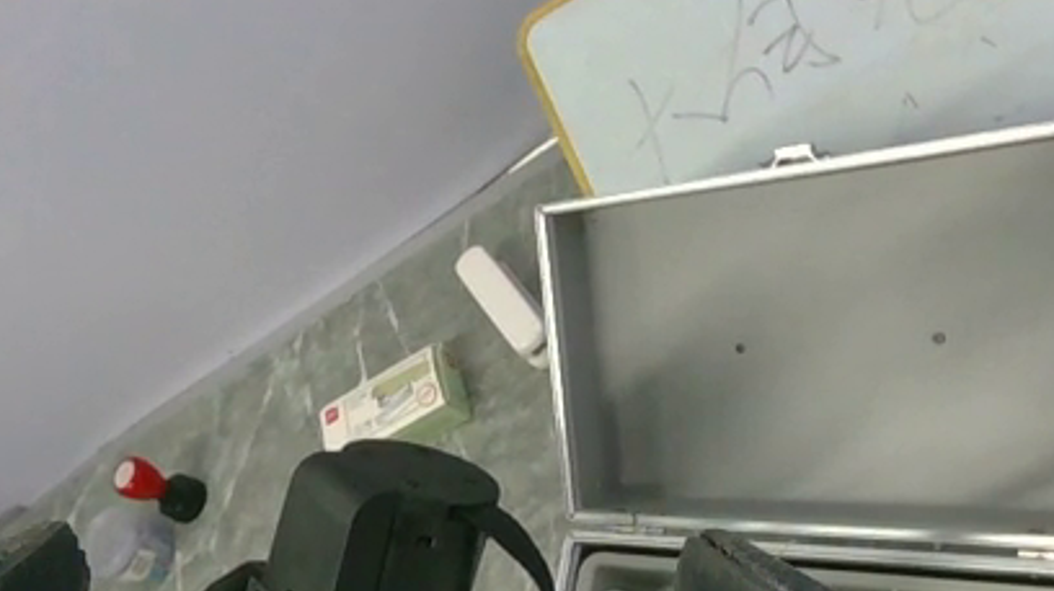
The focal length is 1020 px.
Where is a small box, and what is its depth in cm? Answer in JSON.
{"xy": [417, 398], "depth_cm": 72.7}
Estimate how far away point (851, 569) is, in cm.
44.0
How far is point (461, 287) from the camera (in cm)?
79.1
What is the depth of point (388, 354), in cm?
81.3
